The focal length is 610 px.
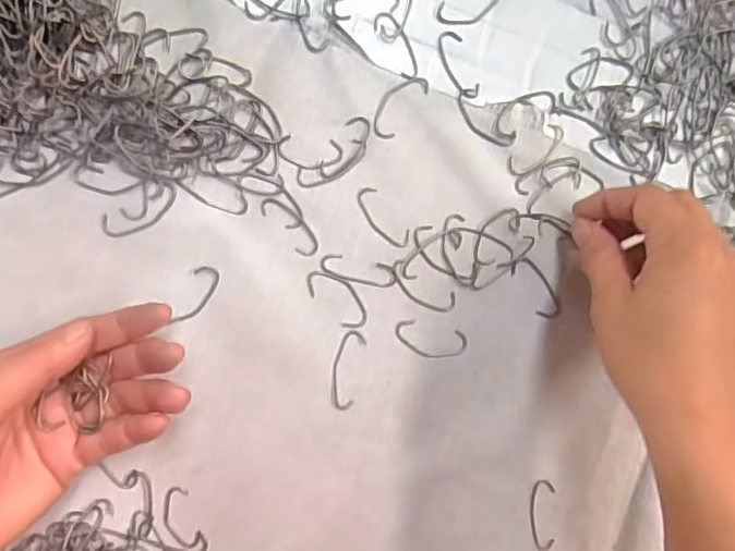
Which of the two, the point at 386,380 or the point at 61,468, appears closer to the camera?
the point at 61,468

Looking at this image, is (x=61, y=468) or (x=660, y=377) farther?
(x=61, y=468)

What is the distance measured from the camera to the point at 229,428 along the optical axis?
0.30m

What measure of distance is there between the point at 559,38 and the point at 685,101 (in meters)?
0.08

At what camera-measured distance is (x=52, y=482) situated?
27.2cm

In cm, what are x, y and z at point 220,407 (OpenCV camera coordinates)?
(-7.3, 6.6, 30.3)

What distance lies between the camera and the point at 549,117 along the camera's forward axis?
330 mm

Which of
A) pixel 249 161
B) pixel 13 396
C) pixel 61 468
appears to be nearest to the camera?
pixel 13 396

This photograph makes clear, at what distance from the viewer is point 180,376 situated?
301 mm

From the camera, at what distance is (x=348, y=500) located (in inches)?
12.33

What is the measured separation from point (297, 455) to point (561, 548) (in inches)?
5.94

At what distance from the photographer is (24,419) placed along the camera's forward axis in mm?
269

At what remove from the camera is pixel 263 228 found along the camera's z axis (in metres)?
0.31

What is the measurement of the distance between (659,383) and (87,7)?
0.31 m

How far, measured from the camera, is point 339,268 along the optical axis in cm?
31.5

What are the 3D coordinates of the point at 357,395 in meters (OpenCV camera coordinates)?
(-0.005, 0.062, 0.313)

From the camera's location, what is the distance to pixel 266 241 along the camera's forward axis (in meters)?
0.31

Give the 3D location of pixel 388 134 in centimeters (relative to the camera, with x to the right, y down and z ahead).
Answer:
(1.1, -7.4, 31.8)

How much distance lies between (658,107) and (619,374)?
0.16 meters

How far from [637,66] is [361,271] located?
190 millimetres

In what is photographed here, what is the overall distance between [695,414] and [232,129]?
0.24 metres

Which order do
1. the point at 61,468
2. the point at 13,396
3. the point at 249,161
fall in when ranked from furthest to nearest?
the point at 249,161
the point at 61,468
the point at 13,396

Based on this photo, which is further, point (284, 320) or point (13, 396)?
point (284, 320)
